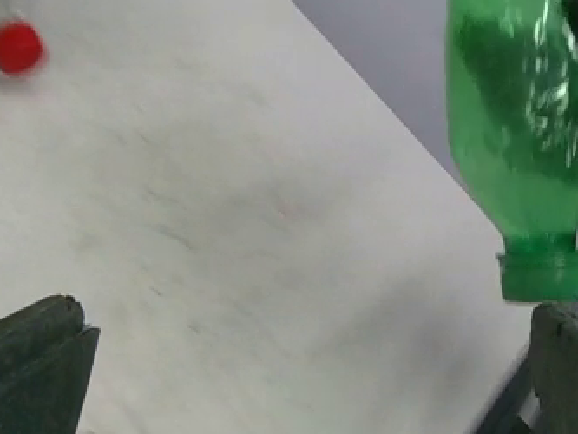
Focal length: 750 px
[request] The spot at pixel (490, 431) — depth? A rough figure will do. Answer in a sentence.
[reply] The spot at pixel (490, 431) appears at a camera distance of 556 mm.
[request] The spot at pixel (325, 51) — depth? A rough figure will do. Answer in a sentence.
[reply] The spot at pixel (325, 51) appears at a camera distance of 791 mm.
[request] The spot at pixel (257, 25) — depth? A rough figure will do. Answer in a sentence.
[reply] The spot at pixel (257, 25) appears at a camera distance of 744 mm.
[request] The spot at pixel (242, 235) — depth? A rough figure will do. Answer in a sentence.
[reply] The spot at pixel (242, 235) appears at a camera distance of 537 mm.
